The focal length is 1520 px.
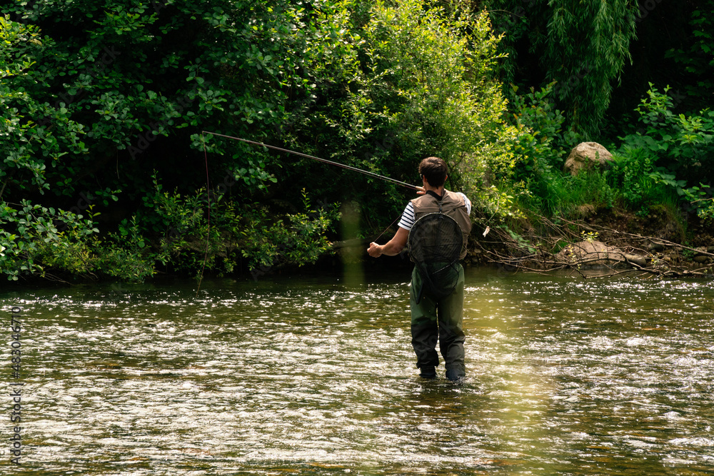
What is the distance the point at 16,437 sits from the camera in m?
9.37

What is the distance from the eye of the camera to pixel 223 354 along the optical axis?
14695 mm

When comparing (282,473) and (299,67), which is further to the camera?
(299,67)

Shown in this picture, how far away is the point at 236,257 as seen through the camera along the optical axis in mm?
27047

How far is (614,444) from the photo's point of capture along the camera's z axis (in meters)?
9.20

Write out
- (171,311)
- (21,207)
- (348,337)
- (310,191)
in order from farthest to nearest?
(310,191)
(21,207)
(171,311)
(348,337)

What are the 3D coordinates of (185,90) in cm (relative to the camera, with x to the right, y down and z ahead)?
(-267, -231, 2372)

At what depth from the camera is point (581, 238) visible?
28.7 meters

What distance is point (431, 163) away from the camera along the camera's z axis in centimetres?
1264

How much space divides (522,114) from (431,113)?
676cm

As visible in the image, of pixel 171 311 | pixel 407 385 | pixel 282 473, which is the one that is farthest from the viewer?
pixel 171 311

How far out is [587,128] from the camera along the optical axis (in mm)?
34094

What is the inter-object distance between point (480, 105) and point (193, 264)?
6.41m

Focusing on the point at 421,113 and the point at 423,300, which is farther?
the point at 421,113

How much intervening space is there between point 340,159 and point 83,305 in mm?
7668

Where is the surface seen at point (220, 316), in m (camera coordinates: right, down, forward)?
(-1.70, 0.98, 18.97)

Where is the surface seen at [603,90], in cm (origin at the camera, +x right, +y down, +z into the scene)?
(534, -320, 3287)

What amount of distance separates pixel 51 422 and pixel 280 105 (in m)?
14.8

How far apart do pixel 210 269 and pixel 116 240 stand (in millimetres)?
1945

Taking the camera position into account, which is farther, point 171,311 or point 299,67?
point 299,67

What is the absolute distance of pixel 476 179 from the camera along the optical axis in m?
27.2

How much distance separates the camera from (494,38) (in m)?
28.9

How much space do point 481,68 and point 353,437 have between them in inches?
788
